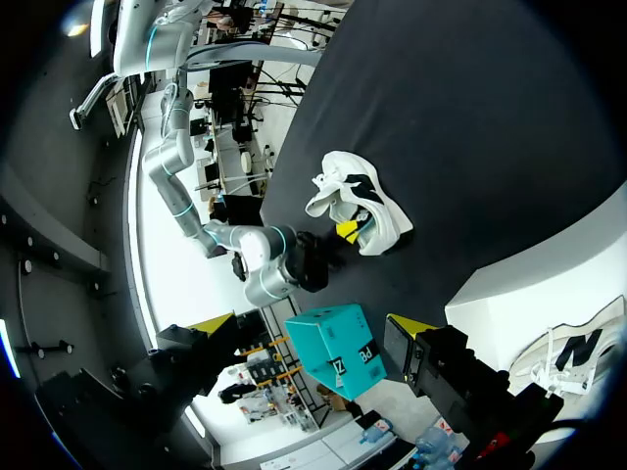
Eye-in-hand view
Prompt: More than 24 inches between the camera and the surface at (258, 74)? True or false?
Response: true

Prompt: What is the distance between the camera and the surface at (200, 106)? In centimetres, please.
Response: I'd estimate 236.9 centimetres.

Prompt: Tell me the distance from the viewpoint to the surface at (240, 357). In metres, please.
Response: I'd say 1.869 metres.

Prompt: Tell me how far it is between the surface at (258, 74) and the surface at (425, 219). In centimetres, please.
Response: Around 127.2 centimetres.

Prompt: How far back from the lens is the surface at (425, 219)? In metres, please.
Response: The surface at (425, 219) sits about 0.352 metres away.

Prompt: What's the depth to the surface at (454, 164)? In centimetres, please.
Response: I'd estimate 27.0 centimetres.

